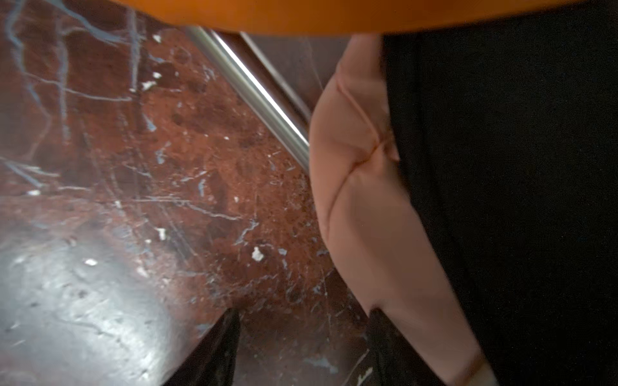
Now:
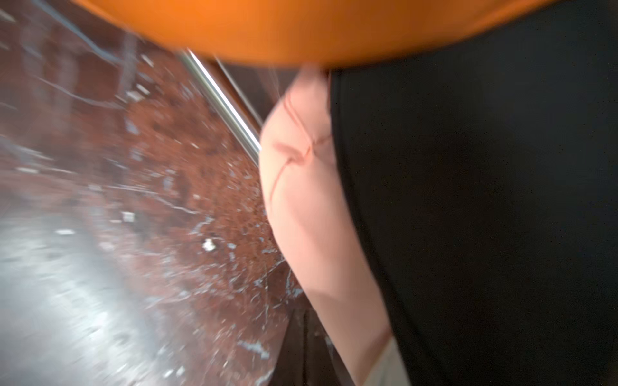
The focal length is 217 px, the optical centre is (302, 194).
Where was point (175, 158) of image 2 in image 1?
[206, 156]
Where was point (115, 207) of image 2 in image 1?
[145, 225]
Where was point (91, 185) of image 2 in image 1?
[113, 201]
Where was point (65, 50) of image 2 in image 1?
[59, 36]
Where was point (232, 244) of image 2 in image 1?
[283, 250]
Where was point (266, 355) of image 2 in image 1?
[335, 370]
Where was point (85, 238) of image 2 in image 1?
[116, 266]
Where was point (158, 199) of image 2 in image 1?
[193, 208]
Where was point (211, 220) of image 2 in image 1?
[257, 225]
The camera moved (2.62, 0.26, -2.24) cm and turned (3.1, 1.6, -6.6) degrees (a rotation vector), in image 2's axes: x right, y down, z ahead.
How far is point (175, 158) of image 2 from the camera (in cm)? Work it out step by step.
Match in image 1: (206, 156)
Lens distortion: small
With the camera's turn undone = (206, 156) rotated by (-3.1, -1.6, 6.6) degrees = (204, 156)
Disparity in x = 204 - 175 = 29 px
Pixels from centre = 204 - 302 = -98 px
Depth = (focal length * move right - pixels from centre * move ahead) / disparity = (217 * 2.62 - (-98) * (-2.24)) / 29 = (568.54 - 219.52) / 29 = 349.02 / 29 = 12.0 cm
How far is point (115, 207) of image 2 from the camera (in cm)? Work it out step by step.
Match in image 1: (145, 225)
Lens distortion: small
With the camera's turn undone = (145, 225) rotated by (-3.1, -1.6, 6.6) degrees = (131, 219)
Disparity in x = 131 - 115 = 16 px
Pixels from centre = 131 - 302 = -171 px
Depth = (focal length * move right - pixels from centre * move ahead) / disparity = (217 * 2.62 - (-171) * (-2.24)) / 16 = (568.54 - 383.04) / 16 = 185.5 / 16 = 11.6 cm
